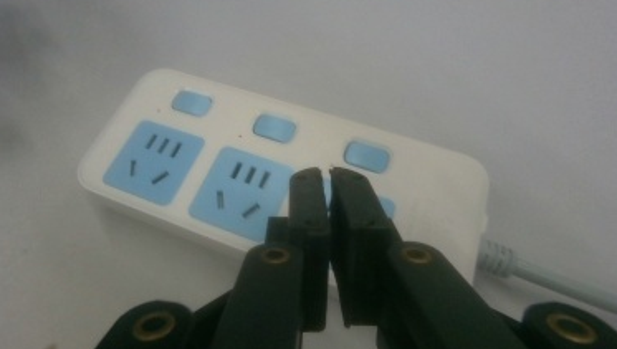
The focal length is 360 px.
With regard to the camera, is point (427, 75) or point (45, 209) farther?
point (427, 75)

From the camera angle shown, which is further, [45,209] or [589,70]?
[589,70]

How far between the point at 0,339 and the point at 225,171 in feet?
0.395

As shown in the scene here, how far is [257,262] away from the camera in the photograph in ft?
0.221

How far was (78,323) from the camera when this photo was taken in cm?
15.0

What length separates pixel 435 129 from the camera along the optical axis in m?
0.194

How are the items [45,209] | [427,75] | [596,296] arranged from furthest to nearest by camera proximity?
1. [427,75]
2. [45,209]
3. [596,296]

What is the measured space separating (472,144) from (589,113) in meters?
0.069

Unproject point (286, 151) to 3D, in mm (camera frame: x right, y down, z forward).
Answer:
(-9, -10, 154)

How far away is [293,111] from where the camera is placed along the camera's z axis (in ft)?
0.535

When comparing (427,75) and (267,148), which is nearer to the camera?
(267,148)

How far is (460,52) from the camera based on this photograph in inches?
8.57

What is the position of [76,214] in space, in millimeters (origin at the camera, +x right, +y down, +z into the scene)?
(-115, 20, 173)

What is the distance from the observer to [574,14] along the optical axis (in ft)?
0.759

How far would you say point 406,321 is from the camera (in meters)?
0.062

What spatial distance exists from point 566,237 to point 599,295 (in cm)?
3.4

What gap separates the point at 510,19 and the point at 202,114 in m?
0.201

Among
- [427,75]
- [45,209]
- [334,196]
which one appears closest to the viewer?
[334,196]

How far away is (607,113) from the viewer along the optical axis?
0.652 feet

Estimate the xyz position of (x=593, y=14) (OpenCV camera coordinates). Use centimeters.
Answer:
(17.8, -10.1, 23.1)

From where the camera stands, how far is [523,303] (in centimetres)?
15.6

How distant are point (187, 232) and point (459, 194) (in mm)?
109

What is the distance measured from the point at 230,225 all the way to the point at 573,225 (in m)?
0.157
